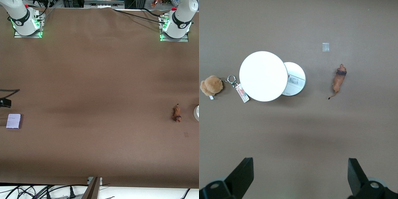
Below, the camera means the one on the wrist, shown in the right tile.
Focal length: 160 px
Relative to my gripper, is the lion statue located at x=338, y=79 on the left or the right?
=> Right.
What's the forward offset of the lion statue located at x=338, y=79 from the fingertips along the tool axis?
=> About 384 millimeters.
